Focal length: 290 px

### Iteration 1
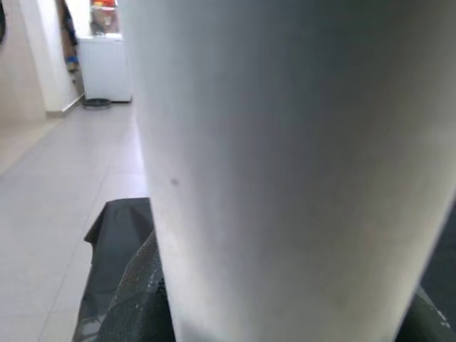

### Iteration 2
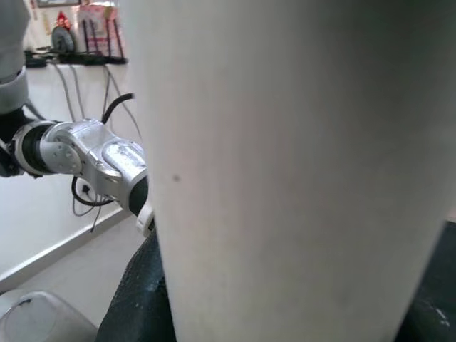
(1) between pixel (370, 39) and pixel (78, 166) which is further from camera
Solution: Of pixel (370, 39) and pixel (78, 166), the camera is farther from pixel (78, 166).
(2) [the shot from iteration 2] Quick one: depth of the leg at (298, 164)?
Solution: The distance from the camera to the leg at (298, 164) is 1.8 in.
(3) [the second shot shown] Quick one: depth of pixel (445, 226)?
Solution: The photo places pixel (445, 226) at a depth of 2.5 in.
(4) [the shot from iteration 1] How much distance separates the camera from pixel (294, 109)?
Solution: As far as I can tell, pixel (294, 109) is 1.6 in from the camera.
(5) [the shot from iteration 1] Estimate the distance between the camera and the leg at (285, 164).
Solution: The camera sees the leg at (285, 164) at a depth of 1.7 in.
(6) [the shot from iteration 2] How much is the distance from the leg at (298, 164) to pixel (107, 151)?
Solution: The 3D distance between the leg at (298, 164) and pixel (107, 151) comes to 11.0 in.
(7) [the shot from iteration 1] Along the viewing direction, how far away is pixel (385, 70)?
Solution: Relative to the camera, pixel (385, 70) sits at a depth of 1.5 in.
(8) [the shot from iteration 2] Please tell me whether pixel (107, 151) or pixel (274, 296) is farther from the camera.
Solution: Of pixel (107, 151) and pixel (274, 296), the more distant from the viewpoint is pixel (107, 151).
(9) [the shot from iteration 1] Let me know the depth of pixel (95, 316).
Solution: The distance from the camera to pixel (95, 316) is 12.6 in.
